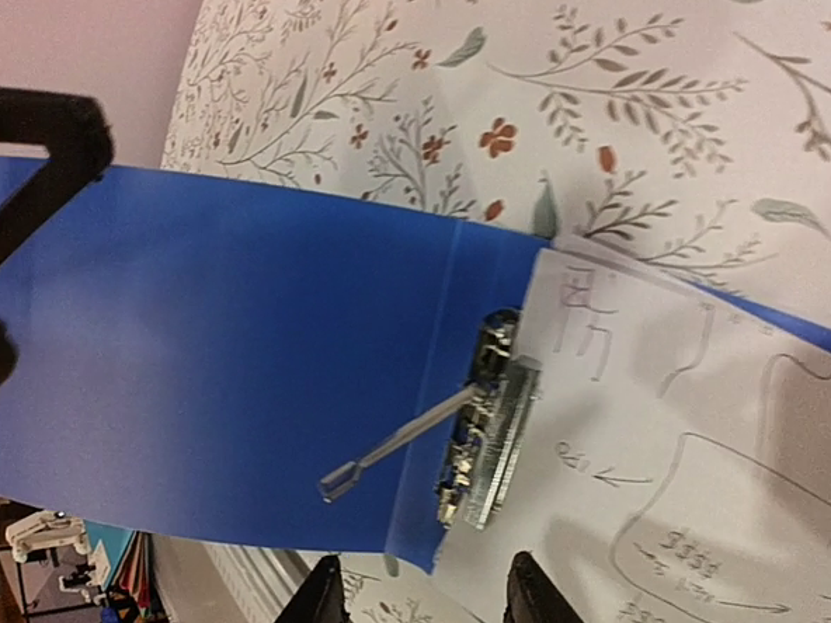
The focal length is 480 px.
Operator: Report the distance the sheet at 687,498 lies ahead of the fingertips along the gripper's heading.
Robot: 2.7 cm.
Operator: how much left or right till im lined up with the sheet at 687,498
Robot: Maybe 7.9 cm to the right.
